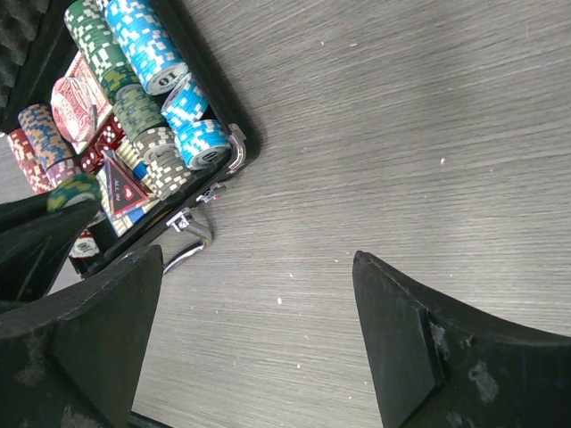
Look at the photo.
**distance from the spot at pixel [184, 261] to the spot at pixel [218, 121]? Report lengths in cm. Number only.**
15.9

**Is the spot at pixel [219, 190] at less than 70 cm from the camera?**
yes

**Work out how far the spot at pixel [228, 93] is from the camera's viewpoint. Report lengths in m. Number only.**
0.301

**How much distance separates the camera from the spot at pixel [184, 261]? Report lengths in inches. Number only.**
14.9

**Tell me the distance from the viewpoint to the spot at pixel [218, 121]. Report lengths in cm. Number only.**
28.3

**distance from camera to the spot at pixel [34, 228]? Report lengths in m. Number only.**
0.229

